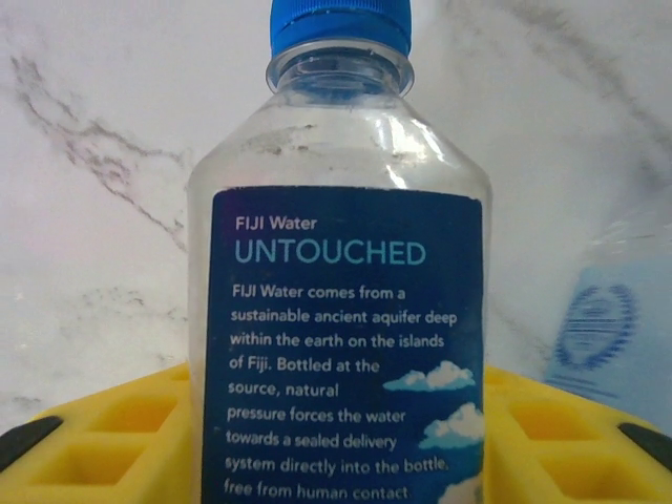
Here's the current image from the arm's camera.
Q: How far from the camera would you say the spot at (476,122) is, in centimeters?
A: Approximately 14.6cm.
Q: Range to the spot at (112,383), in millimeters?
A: That's 114mm.
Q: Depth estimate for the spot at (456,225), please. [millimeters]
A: 62mm from the camera.
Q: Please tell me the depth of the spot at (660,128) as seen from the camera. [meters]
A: Looks like 0.161m.
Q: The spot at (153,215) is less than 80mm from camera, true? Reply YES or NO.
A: NO
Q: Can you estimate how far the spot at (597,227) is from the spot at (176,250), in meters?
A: That's roughly 0.147m.
